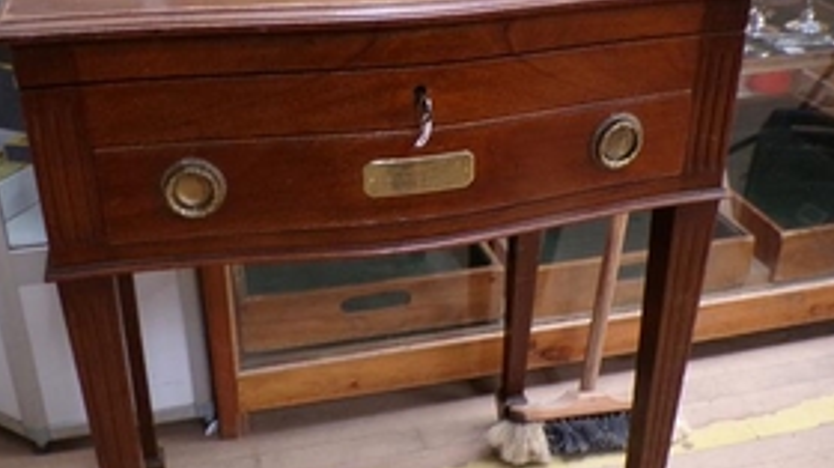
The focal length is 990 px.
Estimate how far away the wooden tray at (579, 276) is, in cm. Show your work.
Endpoints: (538, 277), (753, 247)
Actual span ≈ 37.5 cm
Span in pixels = √((753 − 538)² + (277 − 247)²) = 217 px
Distance from the camera = focal length × actual span ÷ span in pixels = 990 × 37.5 ÷ 217 = 171.1 cm
